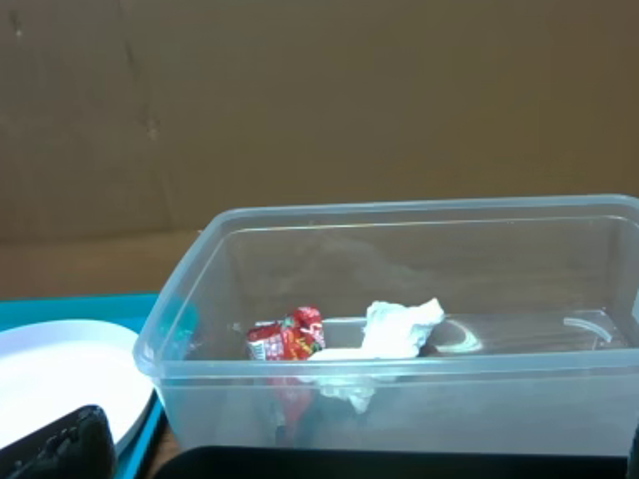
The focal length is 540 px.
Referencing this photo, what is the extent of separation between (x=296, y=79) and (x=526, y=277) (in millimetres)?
301

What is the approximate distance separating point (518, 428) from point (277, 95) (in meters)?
0.409

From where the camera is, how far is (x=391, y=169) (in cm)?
58.8

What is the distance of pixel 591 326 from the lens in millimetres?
385

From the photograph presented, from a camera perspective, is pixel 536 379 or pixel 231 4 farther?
pixel 231 4

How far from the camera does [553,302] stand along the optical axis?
0.407 meters

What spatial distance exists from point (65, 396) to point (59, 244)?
0.288m

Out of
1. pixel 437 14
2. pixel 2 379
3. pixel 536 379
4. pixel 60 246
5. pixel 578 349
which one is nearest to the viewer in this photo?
pixel 536 379

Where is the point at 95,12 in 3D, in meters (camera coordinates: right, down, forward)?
(-0.209, -0.214, 0.527)

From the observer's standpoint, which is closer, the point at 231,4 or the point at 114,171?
the point at 231,4

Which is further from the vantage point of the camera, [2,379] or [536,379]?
[2,379]

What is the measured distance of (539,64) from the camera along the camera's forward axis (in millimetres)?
532

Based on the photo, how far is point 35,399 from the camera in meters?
0.383

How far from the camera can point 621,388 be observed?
235 millimetres

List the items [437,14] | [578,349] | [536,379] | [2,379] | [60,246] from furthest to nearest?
[60,246] → [437,14] → [2,379] → [578,349] → [536,379]

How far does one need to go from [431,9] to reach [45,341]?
443mm

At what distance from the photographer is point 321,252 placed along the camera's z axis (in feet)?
1.356

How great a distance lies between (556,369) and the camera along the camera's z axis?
8.97 inches

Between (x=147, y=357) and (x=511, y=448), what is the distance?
0.182 meters

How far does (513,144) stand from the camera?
0.571 meters

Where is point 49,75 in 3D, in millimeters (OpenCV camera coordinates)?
(-264, -161, 555)

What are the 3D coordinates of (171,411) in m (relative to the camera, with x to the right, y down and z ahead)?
(-0.072, 0.085, 0.274)

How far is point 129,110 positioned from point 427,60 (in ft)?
1.009
